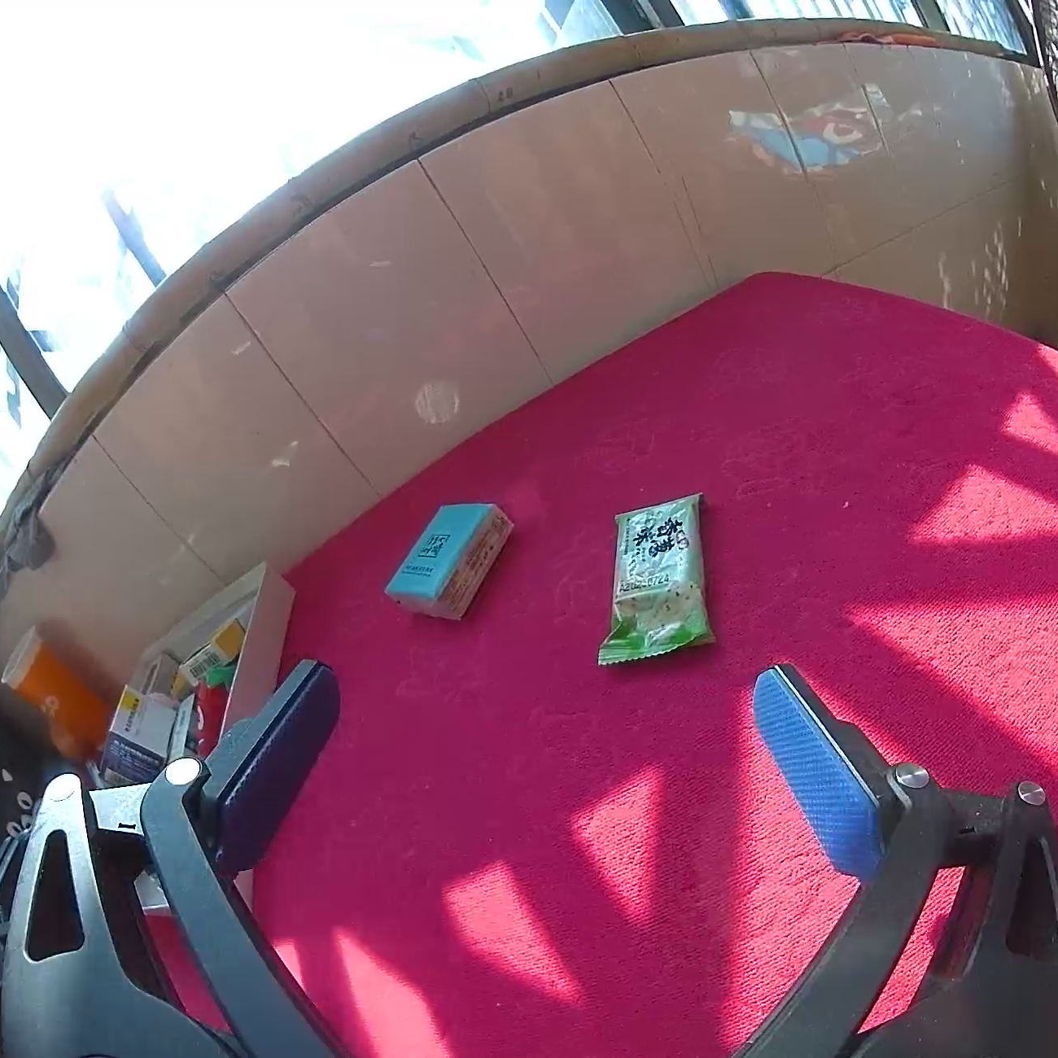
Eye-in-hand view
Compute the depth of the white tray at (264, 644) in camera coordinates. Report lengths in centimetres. 34.1 cm
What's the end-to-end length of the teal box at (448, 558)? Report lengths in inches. 3.0 in
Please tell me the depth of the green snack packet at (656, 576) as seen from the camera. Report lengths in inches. 8.8 in
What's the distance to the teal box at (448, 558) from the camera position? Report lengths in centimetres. 28.4 cm
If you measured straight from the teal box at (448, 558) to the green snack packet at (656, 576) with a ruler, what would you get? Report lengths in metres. 0.121 m
